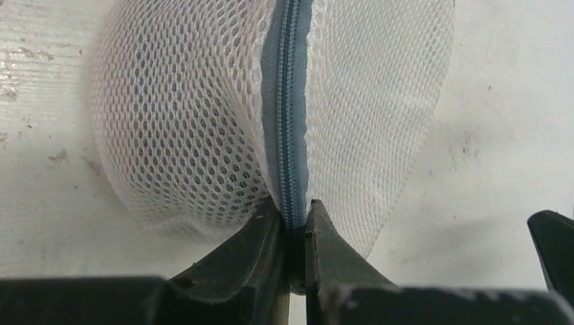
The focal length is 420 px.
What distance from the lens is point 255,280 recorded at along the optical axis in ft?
0.253

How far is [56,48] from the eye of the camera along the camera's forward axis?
0.212 metres

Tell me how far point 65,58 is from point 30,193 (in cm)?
7.0

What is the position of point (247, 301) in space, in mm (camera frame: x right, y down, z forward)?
(-6, 21, 62)

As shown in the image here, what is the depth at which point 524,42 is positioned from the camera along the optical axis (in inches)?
17.35

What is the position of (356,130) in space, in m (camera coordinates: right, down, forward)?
(0.028, -0.012, 0.162)

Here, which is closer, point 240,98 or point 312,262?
point 312,262

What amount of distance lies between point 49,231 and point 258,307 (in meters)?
0.189

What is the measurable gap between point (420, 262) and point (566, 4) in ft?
1.249

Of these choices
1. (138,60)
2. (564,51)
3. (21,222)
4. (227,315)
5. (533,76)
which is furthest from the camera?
(564,51)

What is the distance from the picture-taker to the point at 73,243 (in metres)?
0.223

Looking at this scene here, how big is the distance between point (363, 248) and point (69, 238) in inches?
6.00

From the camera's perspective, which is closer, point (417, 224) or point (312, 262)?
point (312, 262)

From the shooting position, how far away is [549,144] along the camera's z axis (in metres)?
0.488

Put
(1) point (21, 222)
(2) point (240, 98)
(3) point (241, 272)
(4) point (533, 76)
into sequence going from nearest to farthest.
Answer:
(3) point (241, 272)
(2) point (240, 98)
(1) point (21, 222)
(4) point (533, 76)

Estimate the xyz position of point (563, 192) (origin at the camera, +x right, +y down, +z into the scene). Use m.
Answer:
(0.364, 0.039, 0.519)

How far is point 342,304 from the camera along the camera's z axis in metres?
0.032

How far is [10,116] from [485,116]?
0.396 metres

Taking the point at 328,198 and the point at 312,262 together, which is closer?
the point at 312,262

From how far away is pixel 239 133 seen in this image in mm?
126

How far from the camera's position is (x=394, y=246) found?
1.163 feet

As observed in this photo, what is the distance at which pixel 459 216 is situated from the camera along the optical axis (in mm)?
401

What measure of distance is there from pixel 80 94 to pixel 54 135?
0.081 ft
